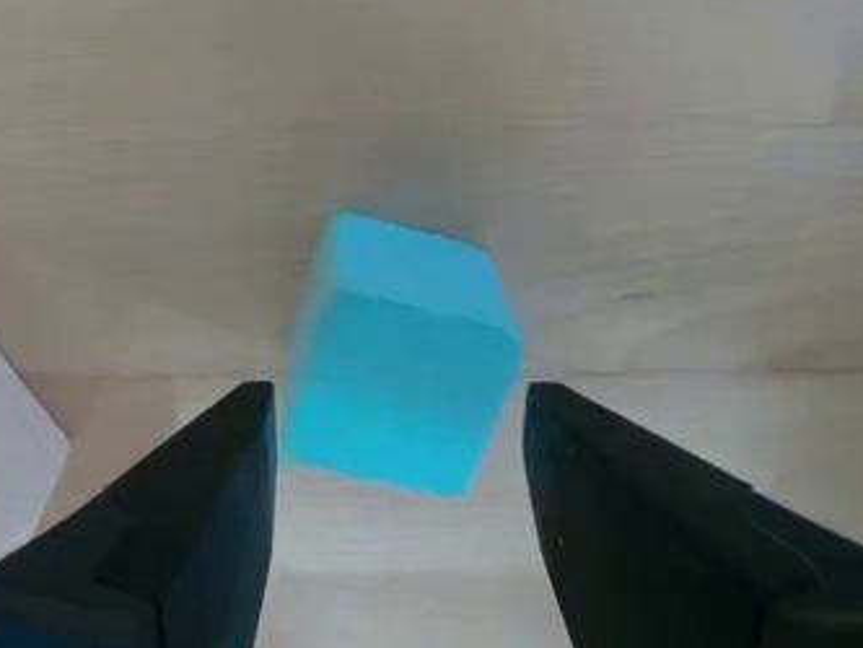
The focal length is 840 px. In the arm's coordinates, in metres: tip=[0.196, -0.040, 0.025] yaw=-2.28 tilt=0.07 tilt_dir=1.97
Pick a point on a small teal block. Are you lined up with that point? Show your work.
Small teal block: pixel (397, 356)
Where the gripper would land: (417, 402)
Error right in the picture ≈ -0.002 m
Error up in the picture ≈ 0.006 m
Picture right, in the arm's axes = (cos(yaw), sin(yaw)) = (cos(-2.28), sin(-2.28)) = (-0.651, -0.759)
Picture up, in the arm's axes = (-sin(yaw), cos(yaw)) = (0.759, -0.651)
Move = error right × picture right + error up × picture up = -0.002 × (-0.651, -0.759) + 0.006 × (0.759, -0.651) = (0.006, -0.002) m
Target = tip + move = (0.196, -0.040) + (0.006, -0.002) = (0.202, -0.042) m
Distance to move = √(0.006² + (-0.002)²) = 0.006 m
Lined up (within 0.02 m)? 0.006 < 0.02, so yes
